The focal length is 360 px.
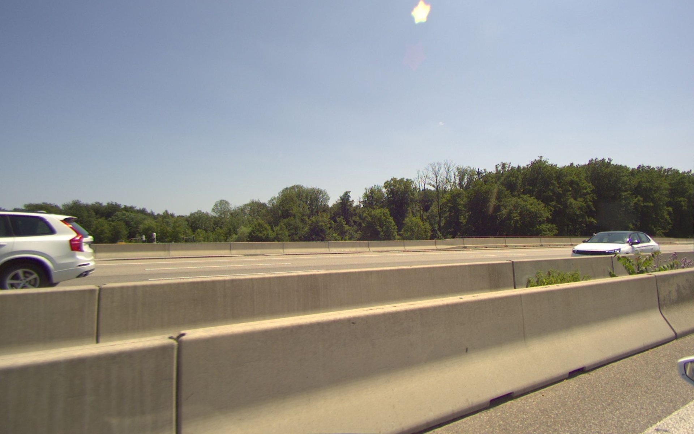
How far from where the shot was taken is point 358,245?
27485 millimetres

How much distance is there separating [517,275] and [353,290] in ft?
11.3

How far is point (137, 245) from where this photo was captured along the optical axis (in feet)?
26.5

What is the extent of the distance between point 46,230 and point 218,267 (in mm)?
6308

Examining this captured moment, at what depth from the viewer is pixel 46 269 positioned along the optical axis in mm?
7269

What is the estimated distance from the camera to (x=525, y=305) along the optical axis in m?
3.44

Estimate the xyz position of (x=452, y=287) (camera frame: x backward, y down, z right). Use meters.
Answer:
(-5.52, 1.01, 1.59)

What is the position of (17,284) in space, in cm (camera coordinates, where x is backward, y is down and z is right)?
(-706, 124, -658)

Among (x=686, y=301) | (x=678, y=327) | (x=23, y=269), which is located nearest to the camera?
(x=678, y=327)

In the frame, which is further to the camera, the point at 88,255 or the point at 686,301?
the point at 88,255

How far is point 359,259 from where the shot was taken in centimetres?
1725

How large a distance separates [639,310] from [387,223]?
2962 inches

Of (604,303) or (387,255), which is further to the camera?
(387,255)

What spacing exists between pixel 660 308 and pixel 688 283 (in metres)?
1.18

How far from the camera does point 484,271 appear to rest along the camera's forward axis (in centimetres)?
592

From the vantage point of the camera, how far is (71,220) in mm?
7700

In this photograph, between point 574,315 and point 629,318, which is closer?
point 574,315

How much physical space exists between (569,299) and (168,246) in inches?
318

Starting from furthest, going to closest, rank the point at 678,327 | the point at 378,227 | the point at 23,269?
the point at 378,227, the point at 23,269, the point at 678,327

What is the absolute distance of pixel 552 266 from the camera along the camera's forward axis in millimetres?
6868

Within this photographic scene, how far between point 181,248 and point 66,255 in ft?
7.23

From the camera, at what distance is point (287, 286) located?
4.14m

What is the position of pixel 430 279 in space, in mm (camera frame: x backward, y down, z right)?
(-5277, 858, 1201)
